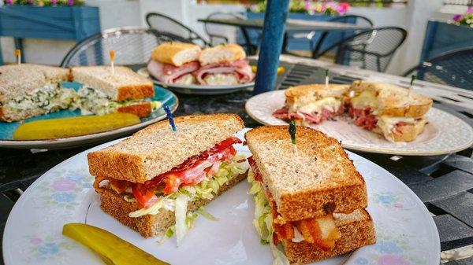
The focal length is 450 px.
<question>I need the length of the pickle spear at (73, 126).</question>
<answer>11.5 cm</answer>
<question>Compute the depth of the pickle spear at (73, 126) in camera coordinates.</question>
<answer>41.5 cm</answer>
